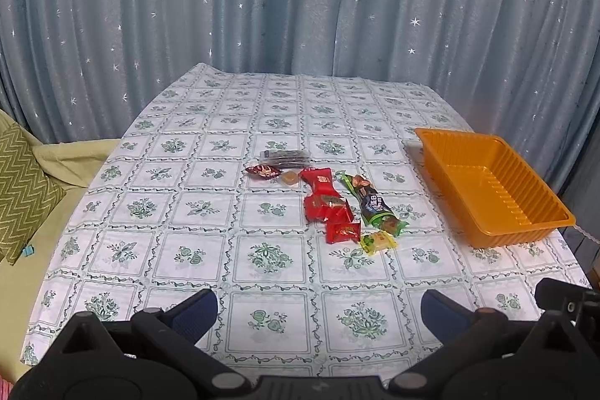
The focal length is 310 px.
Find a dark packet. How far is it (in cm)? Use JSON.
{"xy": [375, 211], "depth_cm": 43.2}
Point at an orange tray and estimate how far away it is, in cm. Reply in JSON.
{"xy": [500, 201], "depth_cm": 50.6}
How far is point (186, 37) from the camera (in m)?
0.805
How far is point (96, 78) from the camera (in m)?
0.830
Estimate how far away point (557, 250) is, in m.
0.419
